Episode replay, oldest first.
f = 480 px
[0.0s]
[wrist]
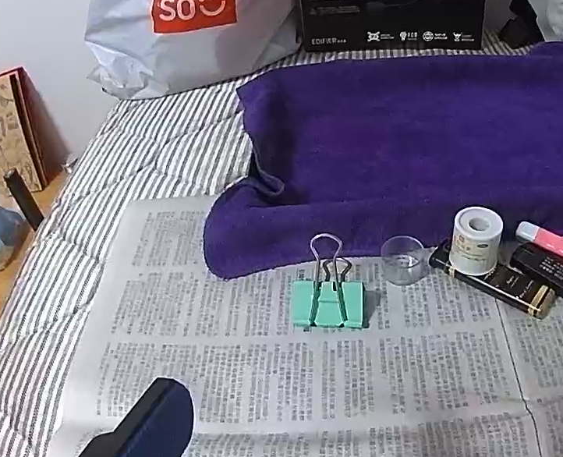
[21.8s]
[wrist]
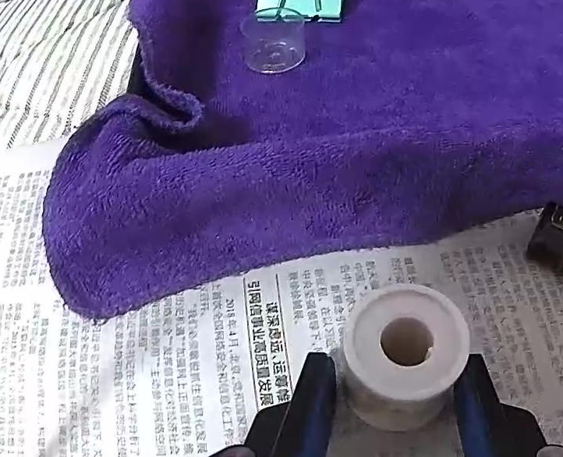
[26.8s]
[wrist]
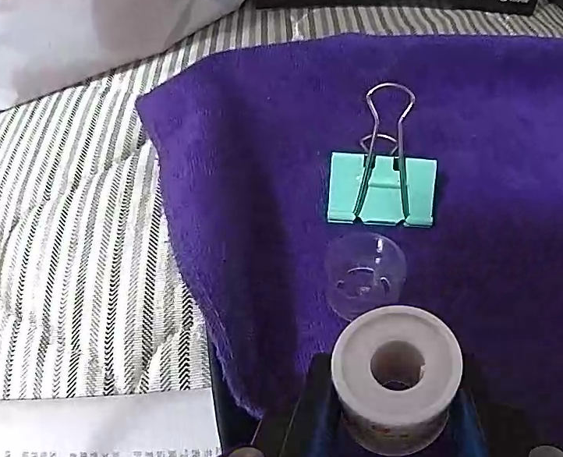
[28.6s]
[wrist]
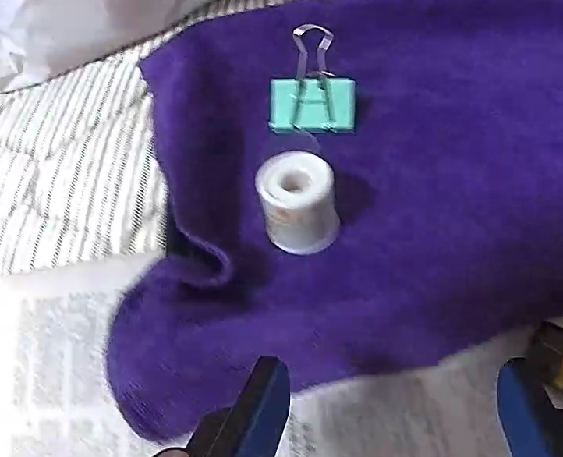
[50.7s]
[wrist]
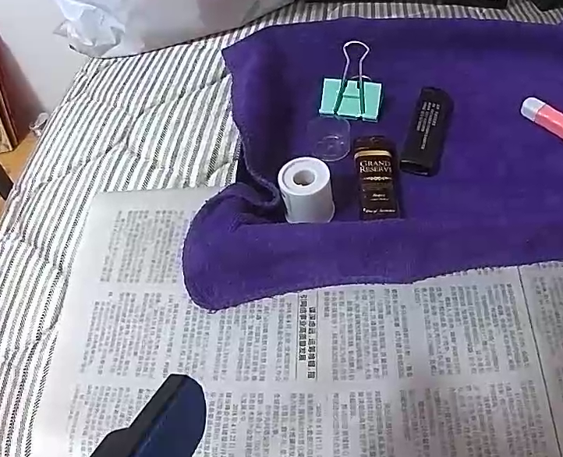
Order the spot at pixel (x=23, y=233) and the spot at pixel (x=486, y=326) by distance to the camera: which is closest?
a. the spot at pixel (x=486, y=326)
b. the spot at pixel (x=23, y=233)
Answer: a. the spot at pixel (x=486, y=326)
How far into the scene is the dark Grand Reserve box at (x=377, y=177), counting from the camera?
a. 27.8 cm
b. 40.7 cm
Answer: a. 27.8 cm
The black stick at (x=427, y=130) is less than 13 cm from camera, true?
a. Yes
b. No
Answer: b. No
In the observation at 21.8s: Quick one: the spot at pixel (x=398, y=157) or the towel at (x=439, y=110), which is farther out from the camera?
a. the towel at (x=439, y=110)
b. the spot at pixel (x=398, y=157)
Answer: a. the towel at (x=439, y=110)
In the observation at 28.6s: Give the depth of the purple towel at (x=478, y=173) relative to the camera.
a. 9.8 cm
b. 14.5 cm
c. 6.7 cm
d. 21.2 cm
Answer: d. 21.2 cm
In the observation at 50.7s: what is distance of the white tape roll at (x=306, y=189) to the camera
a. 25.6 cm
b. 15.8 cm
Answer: a. 25.6 cm
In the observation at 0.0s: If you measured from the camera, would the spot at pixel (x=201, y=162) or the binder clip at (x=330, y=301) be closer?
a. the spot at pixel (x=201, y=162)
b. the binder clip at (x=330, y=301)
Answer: b. the binder clip at (x=330, y=301)
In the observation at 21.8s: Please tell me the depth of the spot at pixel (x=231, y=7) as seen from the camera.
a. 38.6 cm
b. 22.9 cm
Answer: b. 22.9 cm
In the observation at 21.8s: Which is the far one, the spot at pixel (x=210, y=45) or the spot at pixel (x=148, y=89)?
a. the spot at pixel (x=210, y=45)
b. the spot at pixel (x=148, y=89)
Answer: a. the spot at pixel (x=210, y=45)
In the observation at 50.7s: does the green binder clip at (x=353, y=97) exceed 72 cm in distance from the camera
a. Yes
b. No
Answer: b. No
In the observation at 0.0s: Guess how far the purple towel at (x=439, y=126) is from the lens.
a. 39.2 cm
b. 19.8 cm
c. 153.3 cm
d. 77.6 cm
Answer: a. 39.2 cm
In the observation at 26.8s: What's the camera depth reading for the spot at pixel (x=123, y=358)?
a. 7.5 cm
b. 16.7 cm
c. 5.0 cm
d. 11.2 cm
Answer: b. 16.7 cm
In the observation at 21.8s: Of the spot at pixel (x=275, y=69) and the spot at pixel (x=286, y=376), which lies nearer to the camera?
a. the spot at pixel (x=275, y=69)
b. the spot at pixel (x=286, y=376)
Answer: b. the spot at pixel (x=286, y=376)
